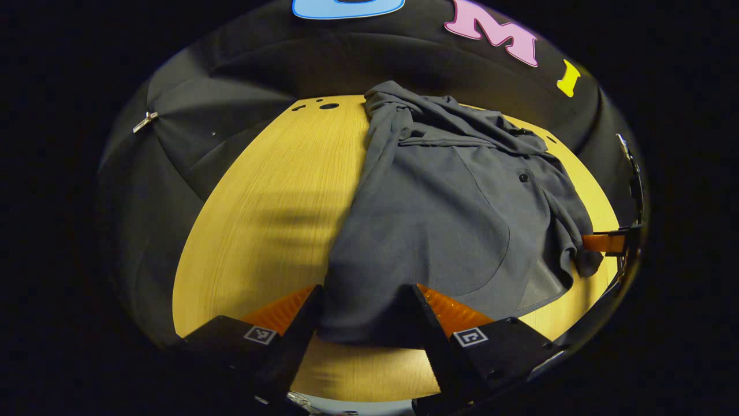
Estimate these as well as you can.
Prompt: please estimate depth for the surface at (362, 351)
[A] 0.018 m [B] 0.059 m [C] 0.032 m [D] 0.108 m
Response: [D]

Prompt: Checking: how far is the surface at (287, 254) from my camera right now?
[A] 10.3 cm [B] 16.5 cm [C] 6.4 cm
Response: [B]

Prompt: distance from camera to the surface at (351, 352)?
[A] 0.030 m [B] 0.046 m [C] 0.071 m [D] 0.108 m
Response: [D]

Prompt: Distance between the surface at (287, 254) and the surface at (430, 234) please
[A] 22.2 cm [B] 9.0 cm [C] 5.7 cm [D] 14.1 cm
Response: [D]

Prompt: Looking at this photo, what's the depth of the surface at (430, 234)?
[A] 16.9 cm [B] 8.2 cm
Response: [A]

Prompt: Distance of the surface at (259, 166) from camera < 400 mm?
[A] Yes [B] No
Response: [A]

